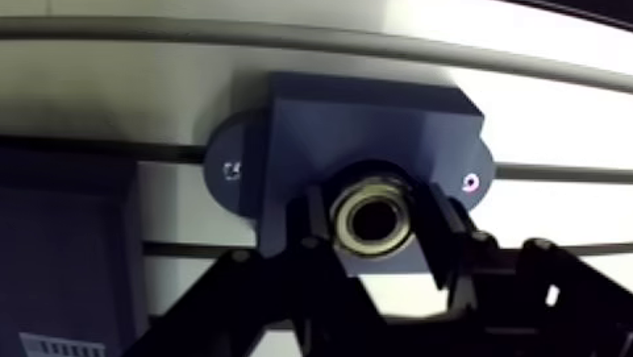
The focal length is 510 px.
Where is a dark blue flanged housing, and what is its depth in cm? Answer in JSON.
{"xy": [367, 125], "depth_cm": 16.6}
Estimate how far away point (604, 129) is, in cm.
20.4
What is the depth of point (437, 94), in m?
0.178
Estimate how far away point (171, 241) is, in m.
0.217
